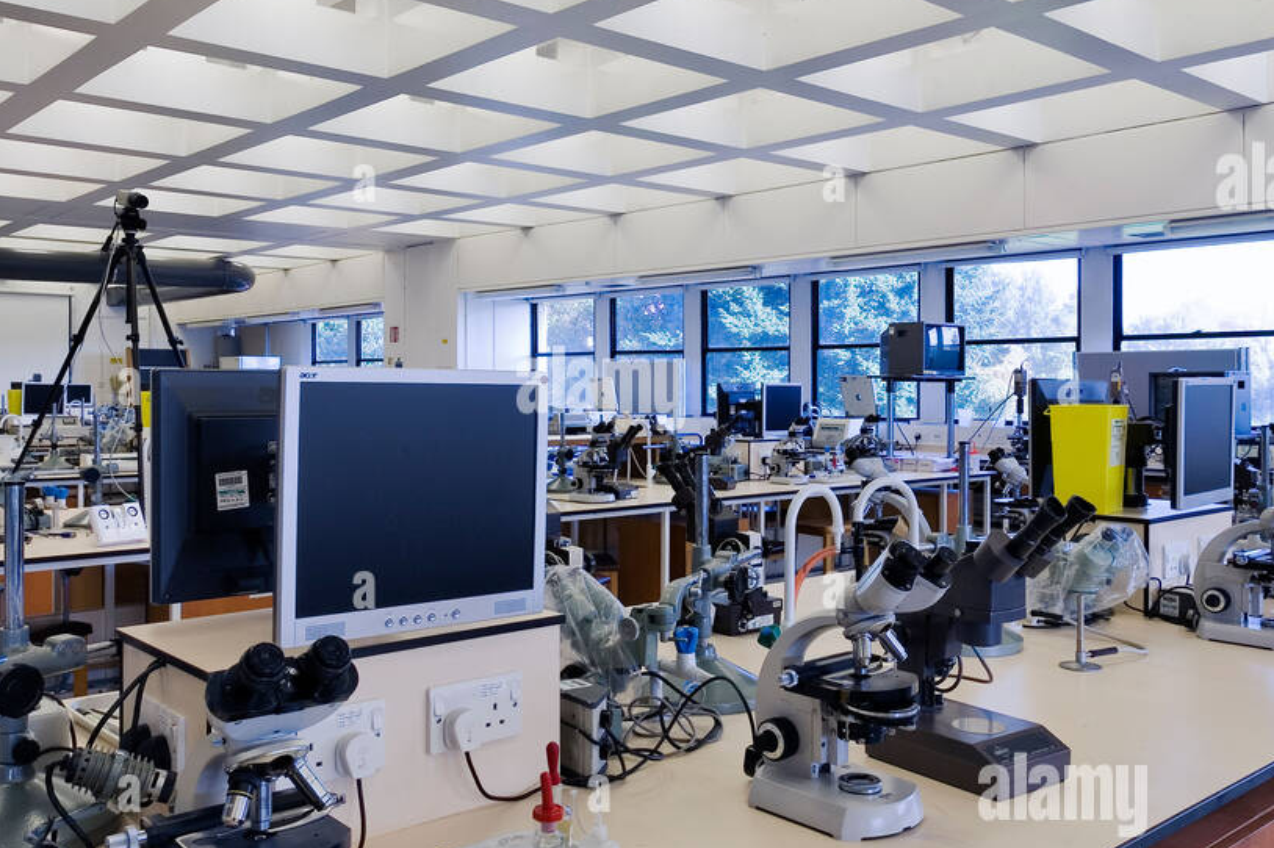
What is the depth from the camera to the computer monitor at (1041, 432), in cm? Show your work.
Edges: (1049, 378), (1049, 495)
True span across the line of sight ~ 33.3 cm
Span in the image = 495 - 378 = 117 px
Focal length ~ 1070 px
Distance from the camera = focal length * true span / span in the image = 1070 * 33.3 / 117 = 304.5 cm
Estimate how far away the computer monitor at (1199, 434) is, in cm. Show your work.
Edges: (1205, 376), (1199, 506)
True span across the line of sight ~ 35.8 cm
Span in the image = sqrt((1205 - 1199)**2 + (506 - 376)**2) = 130 px
Distance from the camera = focal length * true span / span in the image = 1070 * 35.8 / 130 = 294.7 cm
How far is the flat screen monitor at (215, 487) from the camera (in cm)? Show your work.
Edges: (213, 368), (210, 600)
True span across the line of sight ~ 33.0 cm
Span in the image = sqrt((213 - 210)**2 + (600 - 368)**2) = 232 px
Distance from the camera = focal length * true span / span in the image = 1070 * 33.0 / 232 = 152.2 cm
